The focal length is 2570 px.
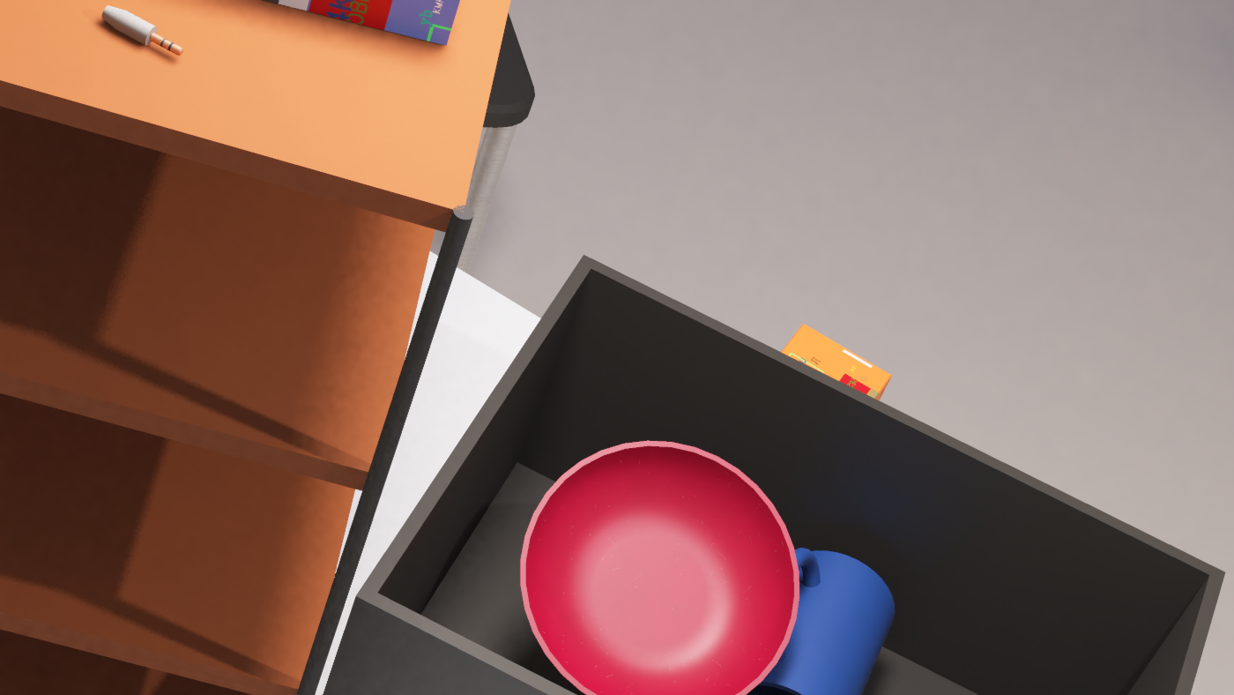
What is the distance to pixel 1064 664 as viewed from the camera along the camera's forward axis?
4.931ft

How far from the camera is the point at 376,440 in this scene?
110.9cm

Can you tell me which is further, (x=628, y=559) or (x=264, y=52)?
(x=628, y=559)

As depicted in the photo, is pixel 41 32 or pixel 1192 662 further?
pixel 1192 662

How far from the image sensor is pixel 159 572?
4.015 ft

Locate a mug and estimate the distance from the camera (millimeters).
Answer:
(832, 628), 1448 millimeters

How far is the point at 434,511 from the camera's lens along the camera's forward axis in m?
1.311

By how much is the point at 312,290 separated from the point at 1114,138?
2583 mm

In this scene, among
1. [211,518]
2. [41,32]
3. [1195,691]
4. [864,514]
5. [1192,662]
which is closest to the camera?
[41,32]

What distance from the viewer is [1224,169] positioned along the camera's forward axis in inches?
142.37

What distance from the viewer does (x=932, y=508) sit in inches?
57.85

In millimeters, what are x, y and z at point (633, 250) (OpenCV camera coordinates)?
(20, -118, 3139)

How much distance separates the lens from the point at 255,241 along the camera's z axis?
1174 millimetres

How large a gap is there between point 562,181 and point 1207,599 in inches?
73.13

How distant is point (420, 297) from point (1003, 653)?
0.434 metres

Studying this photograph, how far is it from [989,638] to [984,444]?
1576 mm

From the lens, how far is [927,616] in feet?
4.989

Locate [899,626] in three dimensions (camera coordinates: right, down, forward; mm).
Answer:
(168, 166, 1534)

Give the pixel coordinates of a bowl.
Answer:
[659,574]
